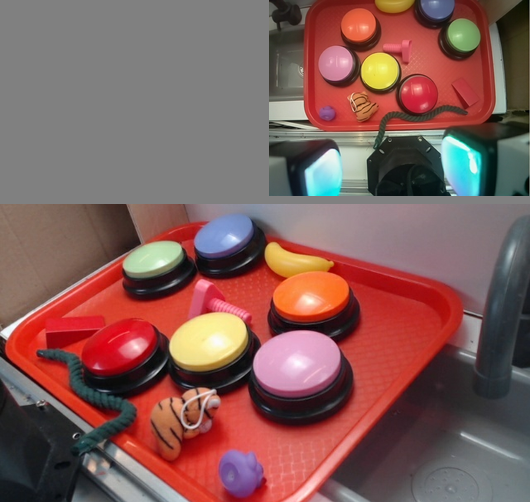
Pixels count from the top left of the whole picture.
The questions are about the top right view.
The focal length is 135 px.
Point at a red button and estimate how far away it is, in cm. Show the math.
Location: (418, 93)
Endpoints: (397, 94), (437, 94)
Size in pixels = 437 − 397 = 40 px
Physical size ≈ 7.9 cm
Distance = focal length × physical size / size in pixels = 135 × 7.9 / 40 = 26.7 cm
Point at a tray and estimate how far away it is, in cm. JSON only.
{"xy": [312, 61], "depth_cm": 29.4}
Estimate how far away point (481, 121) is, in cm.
28.0
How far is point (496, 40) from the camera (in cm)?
29.1
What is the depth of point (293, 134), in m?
0.305
